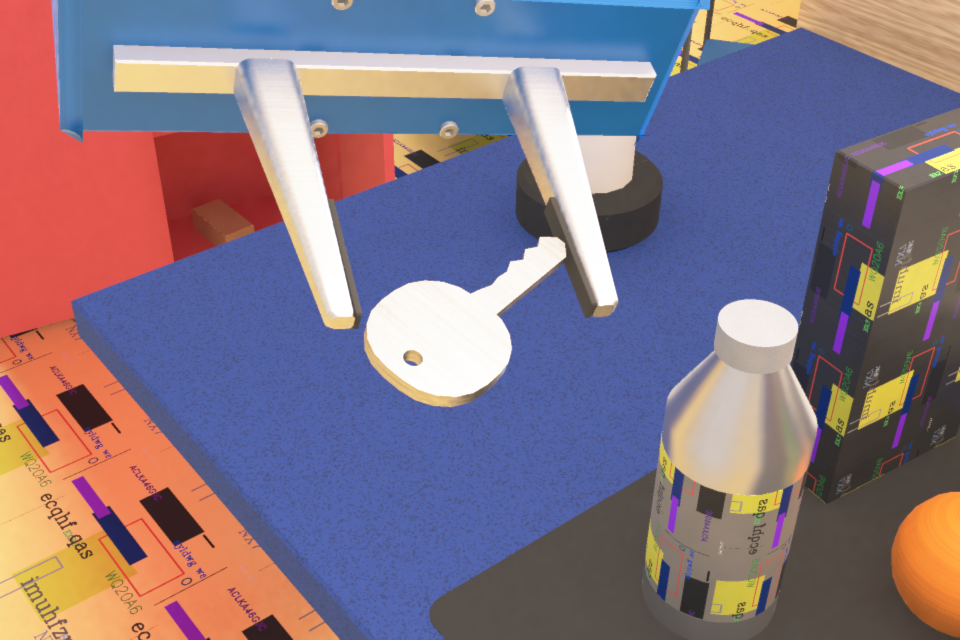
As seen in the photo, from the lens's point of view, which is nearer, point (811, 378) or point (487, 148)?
point (811, 378)

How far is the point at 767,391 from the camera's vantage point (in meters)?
0.465

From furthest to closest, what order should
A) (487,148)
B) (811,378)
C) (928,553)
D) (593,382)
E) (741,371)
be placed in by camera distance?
(487,148), (593,382), (811,378), (928,553), (741,371)

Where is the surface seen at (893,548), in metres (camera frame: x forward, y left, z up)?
(0.538, -0.182, -0.101)

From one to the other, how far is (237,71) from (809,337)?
369 millimetres

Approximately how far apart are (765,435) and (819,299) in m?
0.115

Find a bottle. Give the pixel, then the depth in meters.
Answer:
[729,480], 0.474 meters

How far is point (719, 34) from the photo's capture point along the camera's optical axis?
2.760 metres

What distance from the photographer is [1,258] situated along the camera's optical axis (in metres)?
1.766

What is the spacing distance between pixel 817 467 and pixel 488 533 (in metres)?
0.164

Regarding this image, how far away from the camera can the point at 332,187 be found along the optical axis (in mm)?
2029

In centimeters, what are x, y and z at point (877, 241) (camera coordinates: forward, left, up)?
(51.5, -16.8, 3.3)

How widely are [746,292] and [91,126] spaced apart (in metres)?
0.526

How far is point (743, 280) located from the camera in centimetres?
75.5

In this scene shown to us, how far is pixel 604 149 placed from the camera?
75.0 cm

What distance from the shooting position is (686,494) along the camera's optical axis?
49.0cm

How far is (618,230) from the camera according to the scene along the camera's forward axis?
30.11 inches

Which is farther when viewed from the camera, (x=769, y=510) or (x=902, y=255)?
(x=902, y=255)
